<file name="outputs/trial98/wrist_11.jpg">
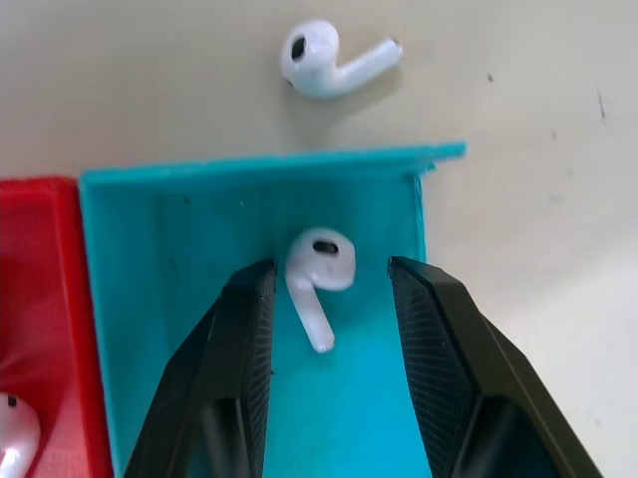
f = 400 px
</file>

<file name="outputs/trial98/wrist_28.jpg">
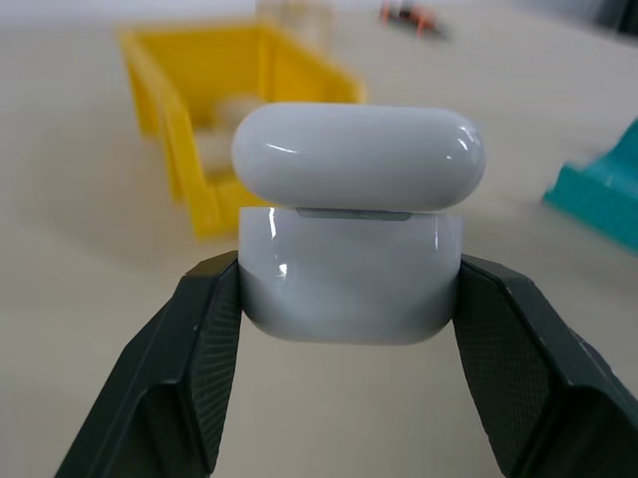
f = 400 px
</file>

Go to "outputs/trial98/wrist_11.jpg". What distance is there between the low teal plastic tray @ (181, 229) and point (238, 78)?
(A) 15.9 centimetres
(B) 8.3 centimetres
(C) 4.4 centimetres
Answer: (C)
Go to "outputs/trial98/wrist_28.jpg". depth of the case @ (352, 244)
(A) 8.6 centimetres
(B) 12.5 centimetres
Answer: (A)
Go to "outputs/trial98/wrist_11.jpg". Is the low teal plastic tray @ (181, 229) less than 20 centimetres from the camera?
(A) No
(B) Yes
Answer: (B)
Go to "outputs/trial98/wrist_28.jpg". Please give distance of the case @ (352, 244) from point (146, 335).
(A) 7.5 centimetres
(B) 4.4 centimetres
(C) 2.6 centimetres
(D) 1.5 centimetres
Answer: (B)
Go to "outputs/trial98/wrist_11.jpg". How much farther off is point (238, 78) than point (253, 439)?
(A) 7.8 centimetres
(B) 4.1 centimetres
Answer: (B)
